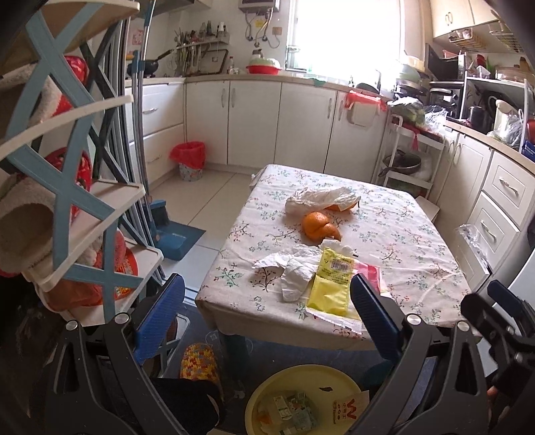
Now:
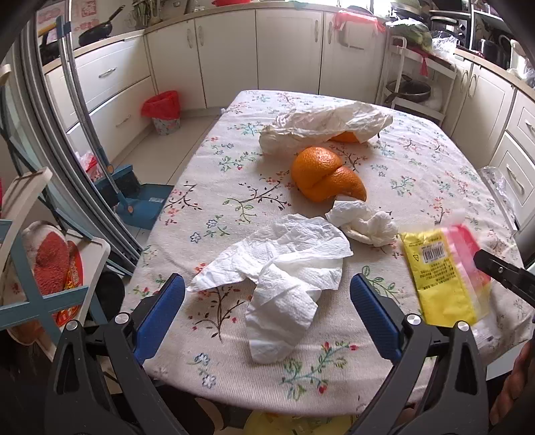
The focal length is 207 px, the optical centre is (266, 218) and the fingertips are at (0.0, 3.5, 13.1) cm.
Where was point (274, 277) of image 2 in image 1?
[294, 262]
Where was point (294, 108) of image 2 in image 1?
[306, 186]
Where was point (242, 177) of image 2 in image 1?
[275, 224]
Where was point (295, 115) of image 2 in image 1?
[307, 193]
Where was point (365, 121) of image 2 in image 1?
[344, 199]
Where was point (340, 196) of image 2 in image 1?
[326, 237]
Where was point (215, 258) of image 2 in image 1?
[264, 257]
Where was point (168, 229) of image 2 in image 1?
[235, 243]
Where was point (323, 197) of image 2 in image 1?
[317, 238]
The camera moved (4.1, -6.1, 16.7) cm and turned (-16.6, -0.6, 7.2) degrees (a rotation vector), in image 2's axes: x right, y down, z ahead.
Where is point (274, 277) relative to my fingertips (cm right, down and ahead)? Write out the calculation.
In image 1: (294, 262)
Lens distortion: small
Without the rotation = (294, 262) rotated by (16.6, 0.6, -7.2) degrees = (297, 198)
Shift in y = 198 - 277 = -79 px
Pixels from centre = 198 - 218 = -20 px
Depth = (focal length * move down - pixels from centre * move ahead) / shift = (207 * (-6.1) - (-20) * 16.7) / (-79) = (-1262.7 - (-334)) / (-79) = -928.7 / (-79) = 11.8 cm
Right of the camera = (x - centre x) * depth / focal length = (274 - 266) * 11.8 / 207 = 0.5 cm
Down from the camera = (y - centre y) * depth / focal length = (277 - 218) * 11.8 / 207 = 3.4 cm
Offset = (right, down, depth) - fingertips = (0.5, 3.4, 11.8) - (0.0, 3.5, 13.1) = (0.5, -0.1, -1.3) cm
Between the fingers? yes
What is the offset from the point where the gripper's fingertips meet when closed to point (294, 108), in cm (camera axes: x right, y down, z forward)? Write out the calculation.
In image 1: (306, 186)
Lens distortion: too large to triangulate
Depth: about 25.2 cm
Right of the camera: about 3.9 cm
Down from the camera: about -14.9 cm
Offset = (right, down, depth) - fingertips = (3.9, -14.9, 25.2) - (0.0, 3.5, 13.1) = (3.9, -18.4, 12.1) cm
Between the fingers? no
